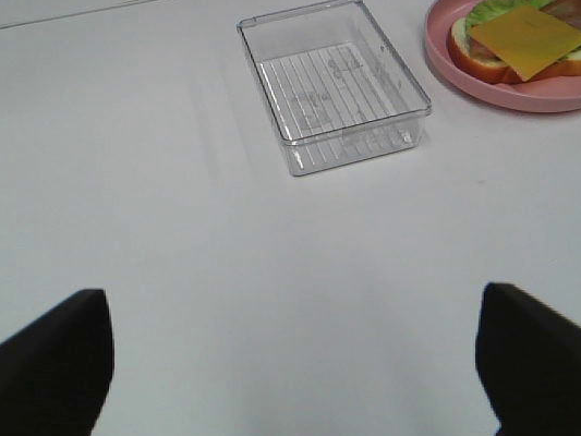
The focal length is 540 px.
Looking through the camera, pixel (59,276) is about 423 mm away.
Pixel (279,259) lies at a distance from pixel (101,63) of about 328 mm.
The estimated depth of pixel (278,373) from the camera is 368 mm.
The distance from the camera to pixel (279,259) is 421 mm.
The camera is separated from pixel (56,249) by 439 mm.
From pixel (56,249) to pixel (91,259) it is 33 mm.
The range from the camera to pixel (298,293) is 402 mm.
